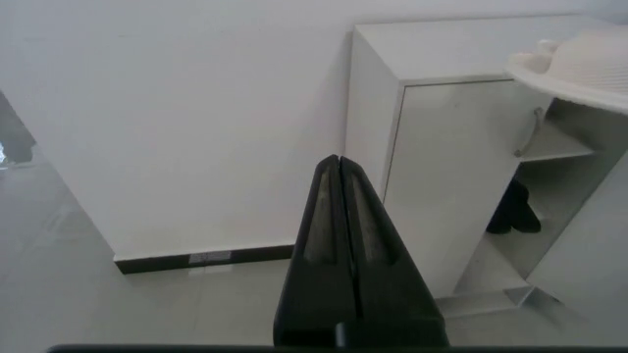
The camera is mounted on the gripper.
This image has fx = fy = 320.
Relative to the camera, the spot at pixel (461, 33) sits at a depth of 0.550 m.
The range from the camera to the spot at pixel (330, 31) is 0.606 m.
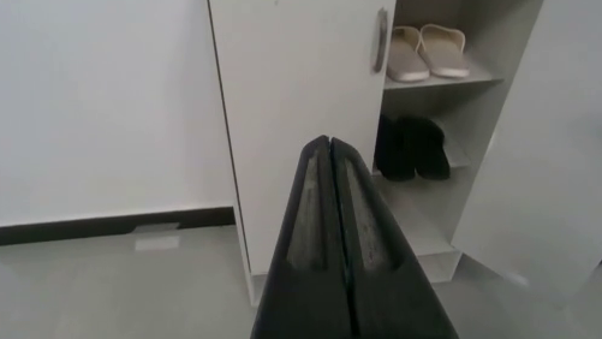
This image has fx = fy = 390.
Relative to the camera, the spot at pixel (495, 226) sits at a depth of 0.774 m.
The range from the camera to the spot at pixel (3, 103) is 0.778 m.
